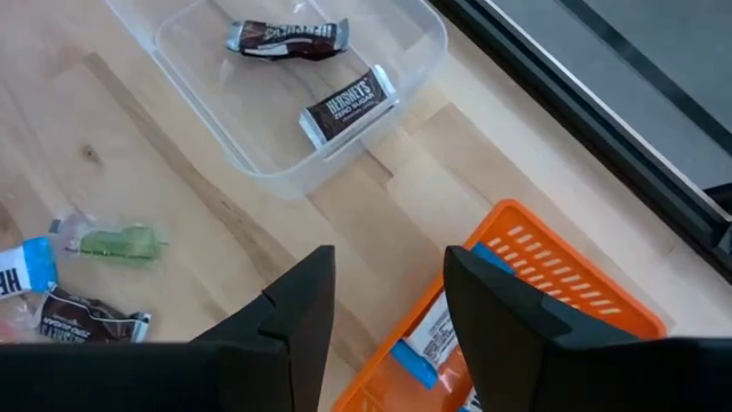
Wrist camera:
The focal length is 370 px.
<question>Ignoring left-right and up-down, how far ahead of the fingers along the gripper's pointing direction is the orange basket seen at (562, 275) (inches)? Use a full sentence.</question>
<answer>Moving straight along its axis, the tool tip reaches the level of the orange basket seen at (562, 275) after 3.8 in.</answer>
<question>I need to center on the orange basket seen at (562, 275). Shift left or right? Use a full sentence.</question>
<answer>The orange basket seen at (562, 275) is positioned to the gripper's right.</answer>
